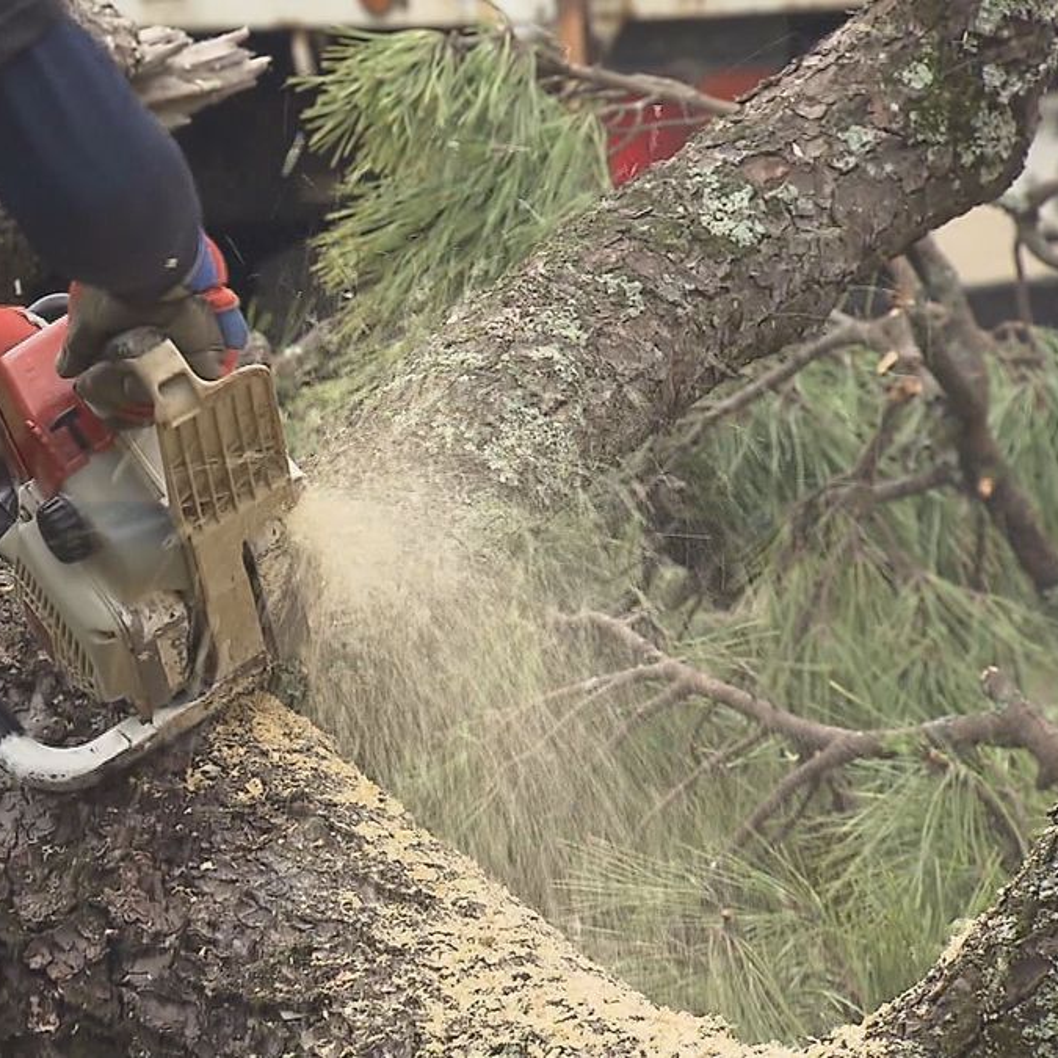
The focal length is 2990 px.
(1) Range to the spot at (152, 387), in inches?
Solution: 69.7 inches
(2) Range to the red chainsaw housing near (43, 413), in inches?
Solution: 73.9 inches
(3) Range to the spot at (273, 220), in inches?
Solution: 109.5 inches
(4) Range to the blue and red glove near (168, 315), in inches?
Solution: 69.9 inches
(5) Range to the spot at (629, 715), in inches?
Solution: 88.9 inches
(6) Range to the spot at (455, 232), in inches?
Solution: 102.1 inches
